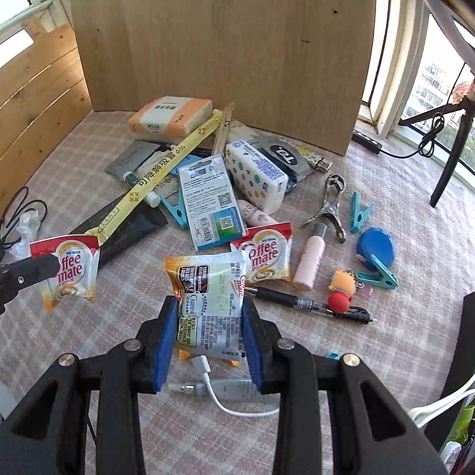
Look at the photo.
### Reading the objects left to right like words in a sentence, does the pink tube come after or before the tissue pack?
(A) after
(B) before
(A) after

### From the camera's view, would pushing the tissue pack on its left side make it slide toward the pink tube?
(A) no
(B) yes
(B) yes

